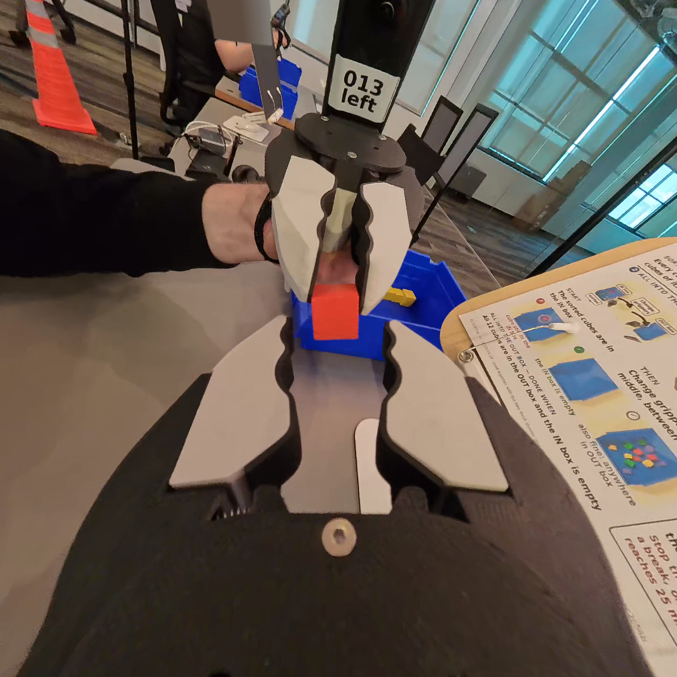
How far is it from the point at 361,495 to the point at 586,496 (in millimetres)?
198

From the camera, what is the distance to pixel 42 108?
6.088ft

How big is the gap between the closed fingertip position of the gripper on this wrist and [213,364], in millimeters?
255

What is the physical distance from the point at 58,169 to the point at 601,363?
0.507 m

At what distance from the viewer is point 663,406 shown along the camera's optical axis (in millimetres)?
189

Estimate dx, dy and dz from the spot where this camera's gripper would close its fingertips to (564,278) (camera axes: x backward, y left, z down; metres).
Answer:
(-0.127, -0.215, -0.050)

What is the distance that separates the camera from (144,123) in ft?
7.824

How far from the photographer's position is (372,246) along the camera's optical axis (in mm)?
135

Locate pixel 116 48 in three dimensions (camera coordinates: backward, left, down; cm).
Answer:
(-329.6, 258.0, -336.5)

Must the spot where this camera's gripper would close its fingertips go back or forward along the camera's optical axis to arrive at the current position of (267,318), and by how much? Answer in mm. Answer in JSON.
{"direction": "forward", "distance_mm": 284}

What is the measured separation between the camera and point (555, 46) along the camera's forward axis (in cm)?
405.6

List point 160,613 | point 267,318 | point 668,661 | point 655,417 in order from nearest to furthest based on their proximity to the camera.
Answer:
point 160,613, point 668,661, point 655,417, point 267,318

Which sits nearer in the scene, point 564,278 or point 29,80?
point 564,278

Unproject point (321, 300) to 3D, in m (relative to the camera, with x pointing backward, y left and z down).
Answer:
(-0.120, 0.007, -0.016)

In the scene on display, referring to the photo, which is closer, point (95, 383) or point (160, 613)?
point (160, 613)

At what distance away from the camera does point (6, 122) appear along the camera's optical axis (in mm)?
1732

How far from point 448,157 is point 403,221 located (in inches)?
59.24

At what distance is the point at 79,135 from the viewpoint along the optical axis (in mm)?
1933

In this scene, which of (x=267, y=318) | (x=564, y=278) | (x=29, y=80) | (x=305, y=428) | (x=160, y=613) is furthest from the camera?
(x=29, y=80)

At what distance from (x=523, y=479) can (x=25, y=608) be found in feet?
1.003

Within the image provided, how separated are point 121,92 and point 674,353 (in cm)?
402.1

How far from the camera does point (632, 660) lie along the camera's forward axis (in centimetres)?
4.1

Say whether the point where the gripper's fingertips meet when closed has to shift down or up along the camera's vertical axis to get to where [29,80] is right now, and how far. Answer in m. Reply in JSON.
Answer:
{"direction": "up", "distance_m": 1.926}

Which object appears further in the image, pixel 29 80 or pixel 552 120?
pixel 552 120

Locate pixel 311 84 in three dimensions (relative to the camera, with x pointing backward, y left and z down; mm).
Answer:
(-3909, 371, -3501)

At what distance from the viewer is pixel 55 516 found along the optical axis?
21.3cm

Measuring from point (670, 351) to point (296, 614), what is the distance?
0.296 meters
